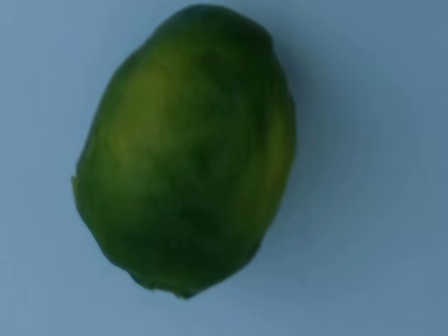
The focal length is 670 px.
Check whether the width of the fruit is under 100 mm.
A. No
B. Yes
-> B
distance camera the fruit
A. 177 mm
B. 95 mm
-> A
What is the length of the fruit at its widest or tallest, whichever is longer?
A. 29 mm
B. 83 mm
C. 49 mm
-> B
